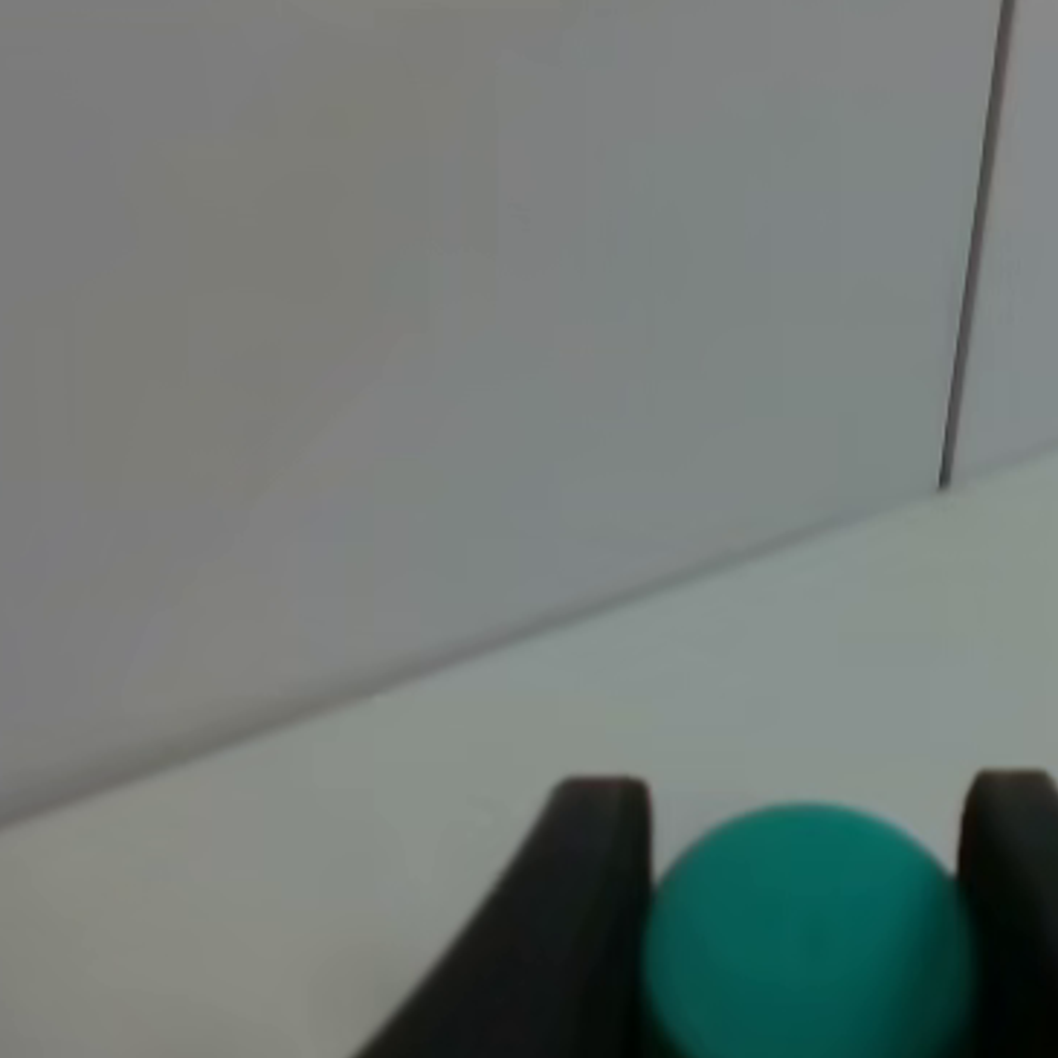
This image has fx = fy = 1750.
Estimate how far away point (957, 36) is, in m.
0.457
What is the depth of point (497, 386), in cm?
43.9
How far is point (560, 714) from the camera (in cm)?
47.2
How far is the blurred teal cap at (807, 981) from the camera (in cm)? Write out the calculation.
Real size ≈ 2.0 cm
Endpoints: (644, 981), (972, 981)
Size in the image = 972 - 644 = 328 px
Depth = focal length * real size / size in the image = 1750 * 2.0 / 328 = 10.7 cm
